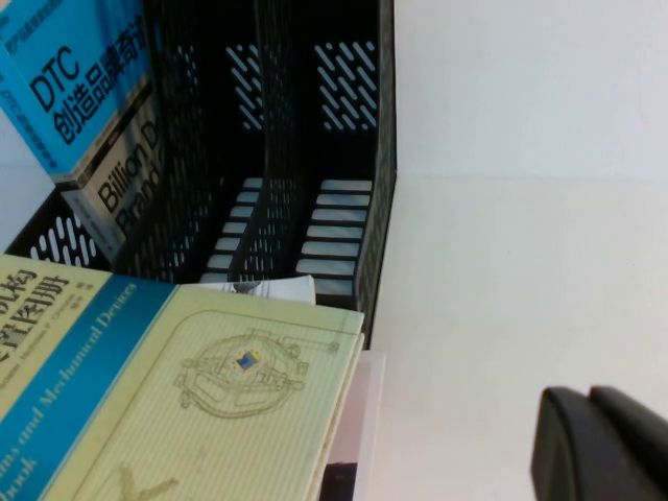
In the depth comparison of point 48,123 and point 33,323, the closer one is point 33,323.
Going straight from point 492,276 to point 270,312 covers 0.240m.
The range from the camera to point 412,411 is 0.435m.
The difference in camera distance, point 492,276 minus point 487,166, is -0.088m.
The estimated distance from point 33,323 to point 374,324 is 0.243m.
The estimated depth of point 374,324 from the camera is 0.493m.
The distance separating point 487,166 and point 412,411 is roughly 0.276m.
